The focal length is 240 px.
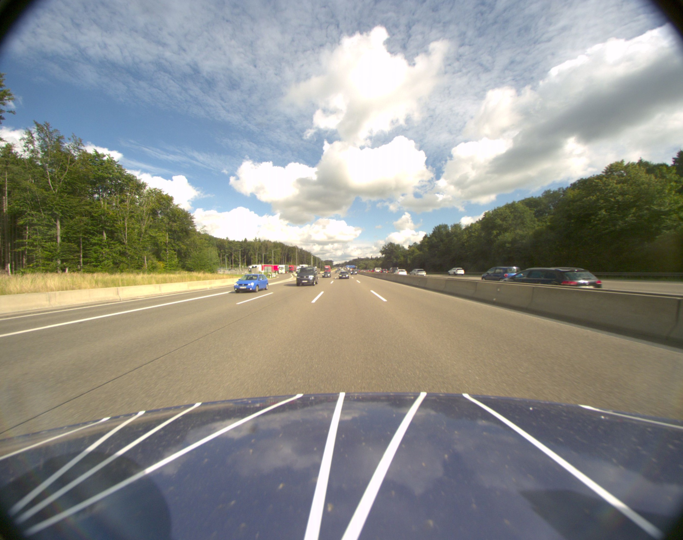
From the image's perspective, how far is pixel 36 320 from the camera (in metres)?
9.42

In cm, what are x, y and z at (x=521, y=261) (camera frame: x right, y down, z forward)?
(3518, -225, 4729)

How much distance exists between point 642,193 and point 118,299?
53.3 m

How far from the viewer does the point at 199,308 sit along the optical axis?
11631 millimetres

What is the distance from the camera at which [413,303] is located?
11.2 m

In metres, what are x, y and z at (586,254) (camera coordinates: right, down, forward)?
(34.65, -2.60, 34.12)

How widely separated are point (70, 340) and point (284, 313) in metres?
5.85

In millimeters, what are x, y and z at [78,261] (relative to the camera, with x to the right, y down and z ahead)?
(-52679, -2248, 47836)

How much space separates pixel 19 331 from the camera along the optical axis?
7.63m

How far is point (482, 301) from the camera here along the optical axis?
10.8m

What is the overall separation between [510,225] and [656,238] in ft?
88.0

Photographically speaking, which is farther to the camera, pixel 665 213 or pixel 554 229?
pixel 554 229

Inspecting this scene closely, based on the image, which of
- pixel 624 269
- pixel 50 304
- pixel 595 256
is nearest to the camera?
pixel 50 304

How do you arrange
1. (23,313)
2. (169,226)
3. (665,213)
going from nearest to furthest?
(23,313) → (665,213) → (169,226)

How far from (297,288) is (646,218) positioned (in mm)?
41067

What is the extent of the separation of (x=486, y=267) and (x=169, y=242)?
83.8 metres

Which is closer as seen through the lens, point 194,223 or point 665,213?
point 665,213

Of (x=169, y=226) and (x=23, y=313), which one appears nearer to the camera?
(x=23, y=313)

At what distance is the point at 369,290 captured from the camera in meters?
18.2

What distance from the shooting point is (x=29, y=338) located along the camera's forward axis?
21.9ft

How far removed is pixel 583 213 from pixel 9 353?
1995 inches

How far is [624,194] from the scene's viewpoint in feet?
103

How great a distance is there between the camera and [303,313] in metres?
9.31
